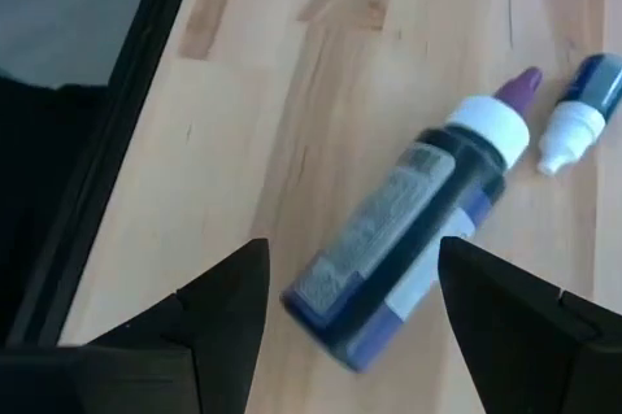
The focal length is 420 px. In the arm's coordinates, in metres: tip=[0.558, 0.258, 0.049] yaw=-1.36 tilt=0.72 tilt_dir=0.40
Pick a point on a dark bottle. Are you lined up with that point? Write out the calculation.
Dark bottle: pixel (410, 239)
Where the gripper would land, going straight down: (367, 268)
Offset right in the picture ≈ 0.013 m
Offset up in the picture ≈ 0.008 m
Picture right, in the arm's axes = (cos(yaw), sin(yaw)) = (cos(-1.36), sin(-1.36)) = (0.209, -0.978)
Picture up, in the arm's axes = (-sin(yaw), cos(yaw)) = (0.978, 0.209)
Move = offset right * picture right + offset up * picture up = 0.013 * (0.209, -0.978) + 0.008 * (0.978, 0.209) = (0.011, -0.011) m
New position = tip + move = (0.558, 0.258) + (0.011, -0.011) = (0.569, 0.247) m
Distance to move = sqrt(0.011^2 + (-0.011)^2) = 0.016 m
Lined up (within 0.02 m)? 0.016 < 0.02, so yes
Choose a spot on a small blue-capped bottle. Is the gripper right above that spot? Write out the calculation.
Small blue-capped bottle: pixel (586, 107)
Where the gripper would land, going straight down: (367, 268)
Offset right in the picture ≈ 0.077 m
Offset up in the picture ≈ 0.057 m
Picture right, in the arm's axes = (cos(yaw), sin(yaw)) = (cos(-1.36), sin(-1.36)) = (0.209, -0.978)
Picture up, in the arm's axes = (-sin(yaw), cos(yaw)) = (0.978, 0.209)
Move = offset right * picture right + offset up * picture up = 0.077 * (0.209, -0.978) + 0.057 * (0.978, 0.209) = (0.072, -0.063) m
New position = tip + move = (0.558, 0.258) + (0.072, -0.063) = (0.630, 0.195) m
Distance to move = sqrt(0.072^2 + (-0.063)^2) = 0.096 m
Lined up (within 0.02 m)? 0.096 >= 0.02, so no
